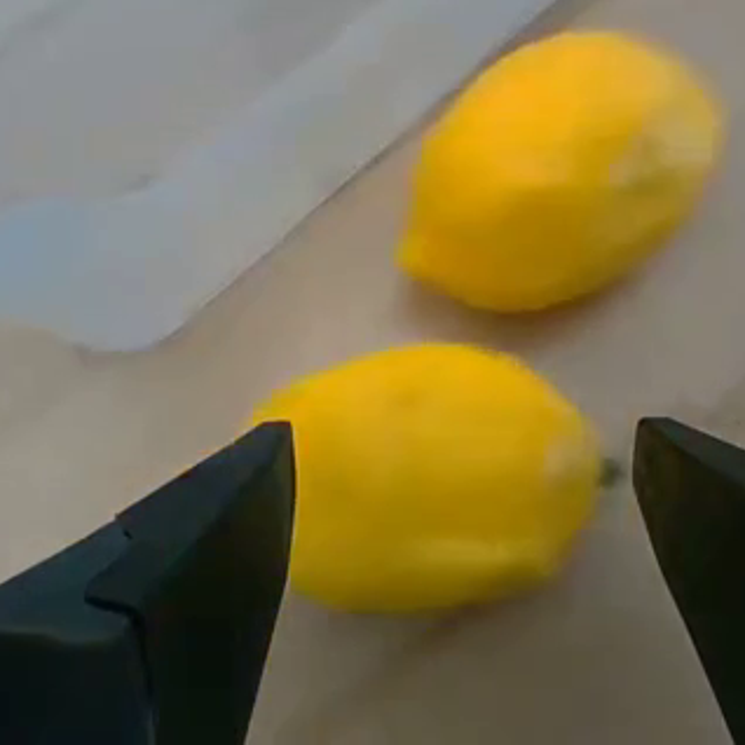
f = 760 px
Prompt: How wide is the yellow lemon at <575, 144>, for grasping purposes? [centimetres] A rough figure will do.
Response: 7

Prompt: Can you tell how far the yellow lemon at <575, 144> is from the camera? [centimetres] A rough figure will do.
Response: 14

